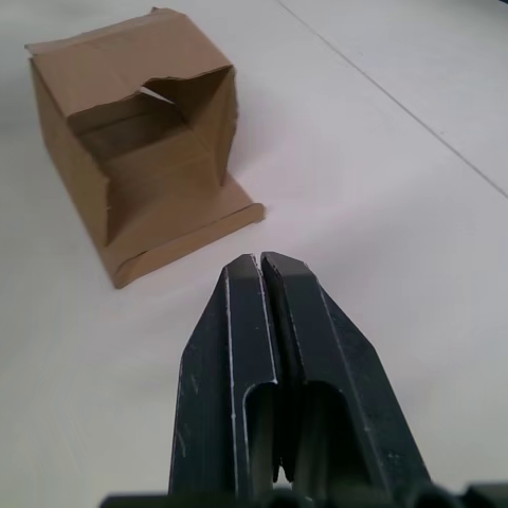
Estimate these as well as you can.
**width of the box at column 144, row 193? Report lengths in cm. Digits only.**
11

